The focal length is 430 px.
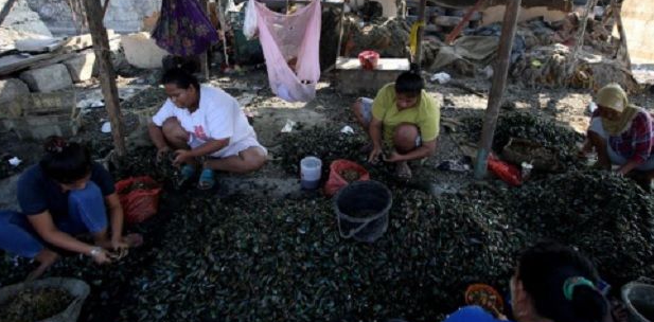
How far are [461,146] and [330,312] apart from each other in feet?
10.1

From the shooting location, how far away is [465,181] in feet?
14.5

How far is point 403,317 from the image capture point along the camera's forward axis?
274 centimetres

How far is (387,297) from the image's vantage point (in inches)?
111

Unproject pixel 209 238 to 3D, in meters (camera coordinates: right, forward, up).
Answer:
(-0.85, 3.14, -0.56)

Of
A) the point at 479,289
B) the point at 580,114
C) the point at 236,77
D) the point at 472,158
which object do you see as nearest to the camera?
the point at 479,289

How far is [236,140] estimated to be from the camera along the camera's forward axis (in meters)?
4.15

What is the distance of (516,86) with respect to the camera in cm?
786

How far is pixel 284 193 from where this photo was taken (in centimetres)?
424

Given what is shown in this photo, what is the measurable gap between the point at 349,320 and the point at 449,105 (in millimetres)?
4823

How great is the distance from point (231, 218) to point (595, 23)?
36.5 ft

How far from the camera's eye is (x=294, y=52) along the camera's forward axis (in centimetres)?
693

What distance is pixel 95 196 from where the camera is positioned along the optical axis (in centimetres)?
295

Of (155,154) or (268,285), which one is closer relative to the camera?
(268,285)

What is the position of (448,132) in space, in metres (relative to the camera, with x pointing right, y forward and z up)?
(1.59, 5.58, 0.37)

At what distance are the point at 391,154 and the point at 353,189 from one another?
116 cm

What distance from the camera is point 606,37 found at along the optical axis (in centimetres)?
1030

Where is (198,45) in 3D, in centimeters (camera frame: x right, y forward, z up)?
(-187, 633, 169)

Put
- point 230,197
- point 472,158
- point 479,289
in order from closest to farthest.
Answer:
point 479,289, point 230,197, point 472,158

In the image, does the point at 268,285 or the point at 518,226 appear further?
the point at 518,226

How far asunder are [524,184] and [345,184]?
1.85 metres

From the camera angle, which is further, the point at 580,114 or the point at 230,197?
the point at 580,114

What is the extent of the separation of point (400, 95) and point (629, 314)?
2304mm
